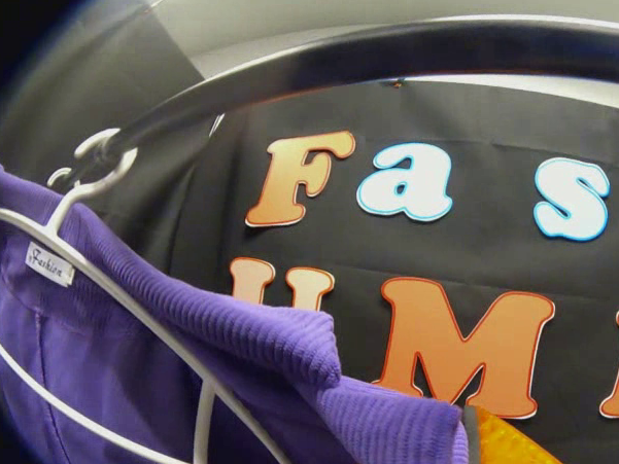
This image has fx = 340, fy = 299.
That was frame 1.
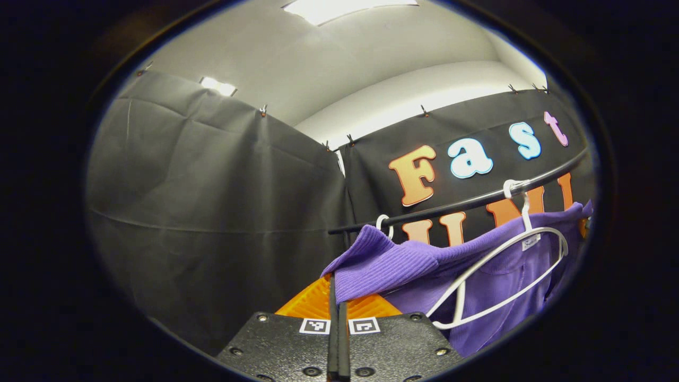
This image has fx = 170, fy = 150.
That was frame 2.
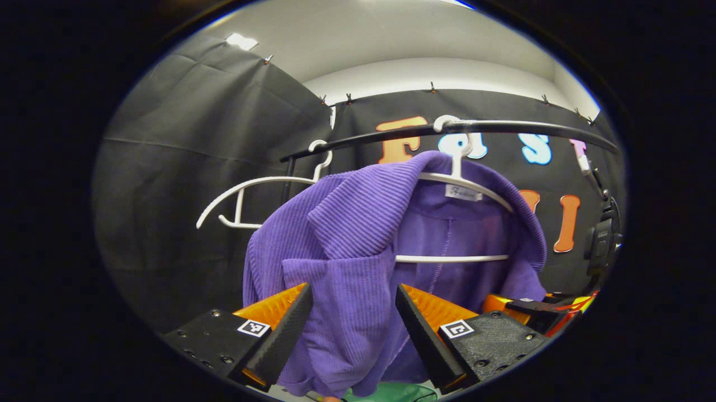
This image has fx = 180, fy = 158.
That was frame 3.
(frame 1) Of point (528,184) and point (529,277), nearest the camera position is point (529,277).
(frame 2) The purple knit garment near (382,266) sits 109 millimeters from the camera.
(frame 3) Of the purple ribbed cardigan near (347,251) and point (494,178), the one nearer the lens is the purple ribbed cardigan near (347,251).
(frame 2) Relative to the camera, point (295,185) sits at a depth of 702 millimeters.
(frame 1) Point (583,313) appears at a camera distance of 496 millimeters.
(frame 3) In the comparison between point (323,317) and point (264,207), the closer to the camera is point (323,317).
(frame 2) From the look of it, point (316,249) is 646 millimeters from the camera.
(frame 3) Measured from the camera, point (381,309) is 115 millimeters away.
